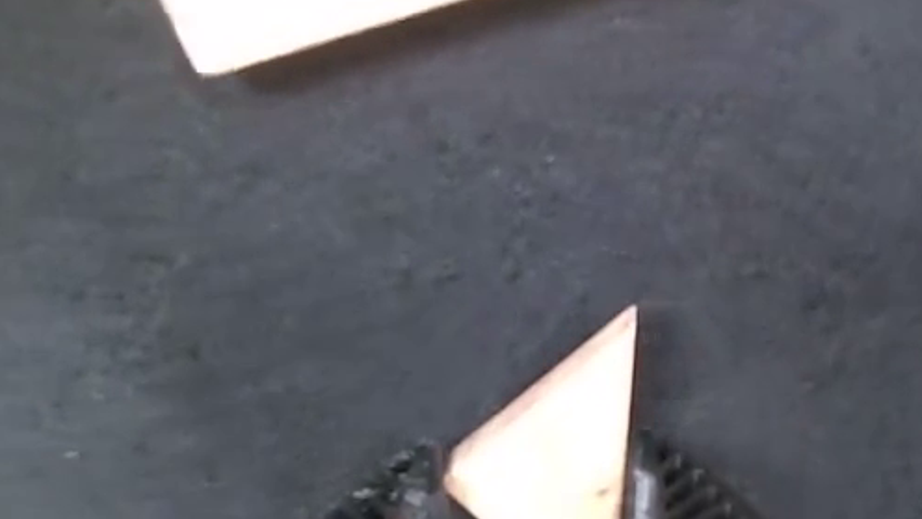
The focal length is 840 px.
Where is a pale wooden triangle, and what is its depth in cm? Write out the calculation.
Position in the image: (560, 473)
Edges: (451, 454), (625, 469)
Size in the image = sqrt((625 - 451)**2 + (469 - 454)**2) = 175 px
Physical size ~ 2.5 cm
Depth = focal length * physical size / size in the image = 840 * 2.5 / 175 = 12.0 cm
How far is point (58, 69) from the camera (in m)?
0.100
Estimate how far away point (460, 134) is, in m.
0.104
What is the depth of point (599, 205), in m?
0.108
